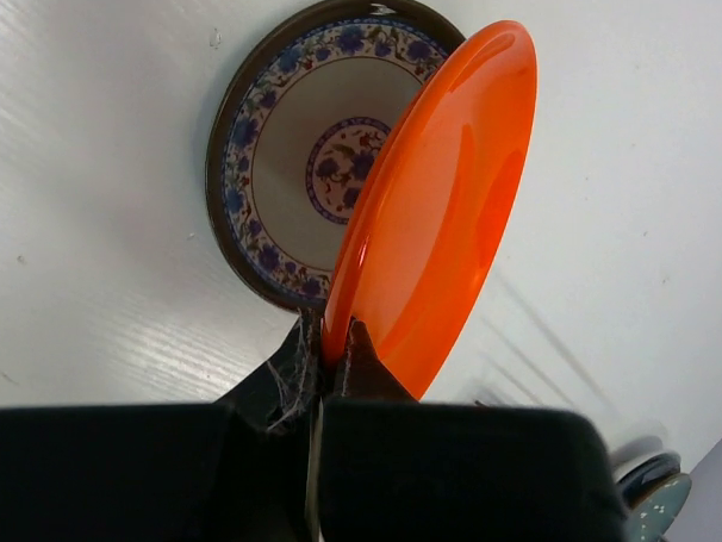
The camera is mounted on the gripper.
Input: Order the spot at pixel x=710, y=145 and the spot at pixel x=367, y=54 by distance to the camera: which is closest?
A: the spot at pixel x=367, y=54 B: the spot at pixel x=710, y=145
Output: A
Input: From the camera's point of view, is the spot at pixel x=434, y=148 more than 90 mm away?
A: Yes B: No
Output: A
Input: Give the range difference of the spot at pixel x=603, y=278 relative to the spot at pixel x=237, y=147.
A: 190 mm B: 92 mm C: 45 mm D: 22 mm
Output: A
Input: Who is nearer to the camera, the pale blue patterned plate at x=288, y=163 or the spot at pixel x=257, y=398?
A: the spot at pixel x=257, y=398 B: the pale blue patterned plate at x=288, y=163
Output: A
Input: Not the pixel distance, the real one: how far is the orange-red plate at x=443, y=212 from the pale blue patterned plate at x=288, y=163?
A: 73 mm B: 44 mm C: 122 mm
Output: A
